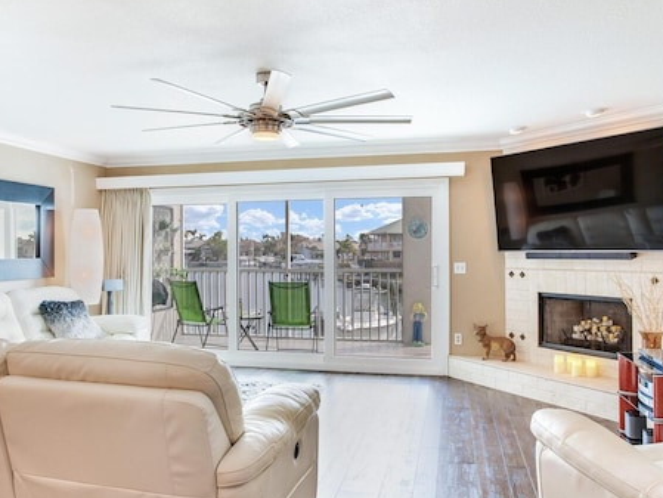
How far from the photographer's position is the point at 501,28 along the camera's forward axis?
8.60 ft

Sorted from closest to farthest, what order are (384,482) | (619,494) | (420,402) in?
(619,494), (384,482), (420,402)

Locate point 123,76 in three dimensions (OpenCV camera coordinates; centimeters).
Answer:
(-126, -104, 325)

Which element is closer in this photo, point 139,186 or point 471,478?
point 471,478

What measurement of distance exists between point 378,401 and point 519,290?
5.64 feet

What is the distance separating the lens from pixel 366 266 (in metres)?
5.69

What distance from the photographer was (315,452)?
2425 mm

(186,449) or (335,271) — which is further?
(335,271)

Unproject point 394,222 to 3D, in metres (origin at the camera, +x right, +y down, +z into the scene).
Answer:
(0.66, -0.27, 5.61)

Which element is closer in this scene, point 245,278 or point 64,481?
point 64,481

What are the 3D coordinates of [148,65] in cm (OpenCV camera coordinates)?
(-104, -104, 307)

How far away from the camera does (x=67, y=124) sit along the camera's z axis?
4513 millimetres

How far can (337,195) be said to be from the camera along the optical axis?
18.6 feet

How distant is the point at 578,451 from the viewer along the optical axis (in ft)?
6.06

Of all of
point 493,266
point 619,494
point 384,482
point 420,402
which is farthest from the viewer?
point 493,266

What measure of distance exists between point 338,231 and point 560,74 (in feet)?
9.41

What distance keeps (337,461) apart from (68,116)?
3.29 metres

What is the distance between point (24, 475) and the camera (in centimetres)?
198

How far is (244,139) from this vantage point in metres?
5.11

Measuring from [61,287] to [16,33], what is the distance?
3.29 metres

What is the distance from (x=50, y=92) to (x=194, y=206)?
2.67 m

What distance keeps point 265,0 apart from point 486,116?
2.55 metres

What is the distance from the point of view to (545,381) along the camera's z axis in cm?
451
